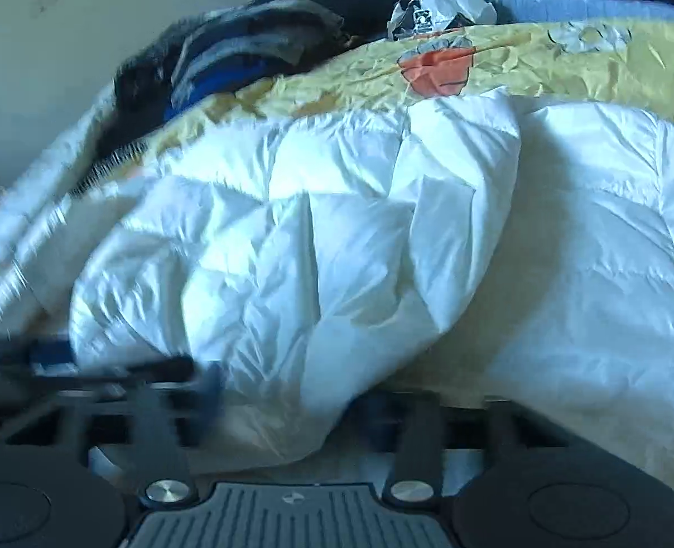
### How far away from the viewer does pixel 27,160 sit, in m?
About 1.510 m.

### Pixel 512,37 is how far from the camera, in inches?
The depth is 15.4 in.

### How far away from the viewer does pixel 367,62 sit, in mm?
Its depth is about 483 mm.

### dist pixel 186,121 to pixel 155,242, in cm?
It comes to 30.6 cm.

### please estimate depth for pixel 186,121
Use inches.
I'd estimate 18.8 in.

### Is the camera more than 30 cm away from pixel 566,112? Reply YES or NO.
NO.

